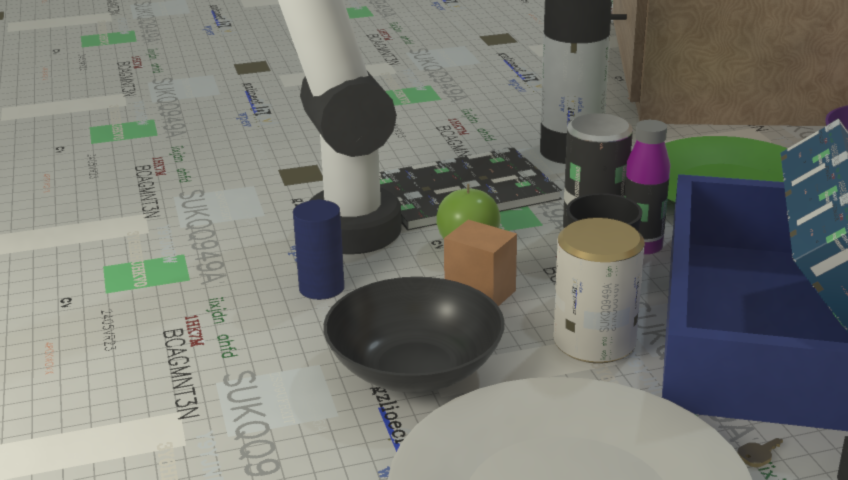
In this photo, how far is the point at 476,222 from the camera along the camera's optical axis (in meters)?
1.137

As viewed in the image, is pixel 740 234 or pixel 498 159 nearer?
pixel 740 234

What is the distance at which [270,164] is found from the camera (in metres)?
1.411

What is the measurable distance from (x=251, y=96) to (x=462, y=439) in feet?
2.646

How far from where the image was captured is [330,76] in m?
1.136

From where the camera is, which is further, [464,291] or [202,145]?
[202,145]

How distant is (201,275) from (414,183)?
27.8 centimetres

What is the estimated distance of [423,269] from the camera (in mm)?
1186

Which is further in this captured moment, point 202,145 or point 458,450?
point 202,145

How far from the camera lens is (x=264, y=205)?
1.316 m

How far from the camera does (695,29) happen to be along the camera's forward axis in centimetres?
143.3

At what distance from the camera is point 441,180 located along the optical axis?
4.386ft

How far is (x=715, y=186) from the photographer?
1179 millimetres

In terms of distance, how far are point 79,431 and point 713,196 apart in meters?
0.646

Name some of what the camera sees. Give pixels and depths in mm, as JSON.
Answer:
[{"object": "bowl", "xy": [414, 332], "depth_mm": 1073}, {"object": "cylinder", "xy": [319, 249], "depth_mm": 1111}]

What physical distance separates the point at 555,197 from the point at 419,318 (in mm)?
304

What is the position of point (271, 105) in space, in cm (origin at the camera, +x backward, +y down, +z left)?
(-157.4, -18.0, 20.4)

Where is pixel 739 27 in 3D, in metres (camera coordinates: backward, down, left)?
(-1.428, -0.258, -0.383)
